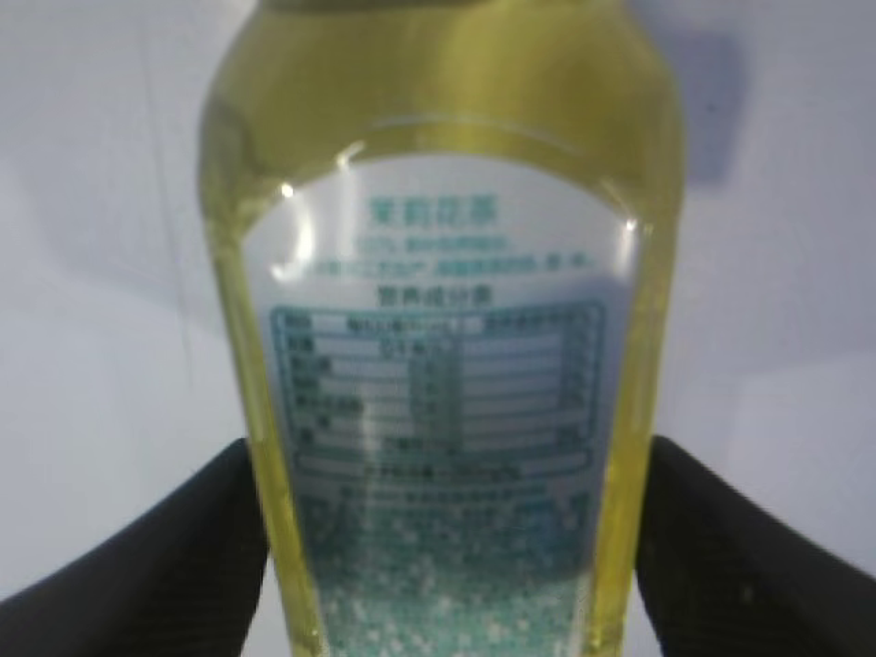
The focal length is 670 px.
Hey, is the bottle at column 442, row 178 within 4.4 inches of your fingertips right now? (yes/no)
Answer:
Yes.
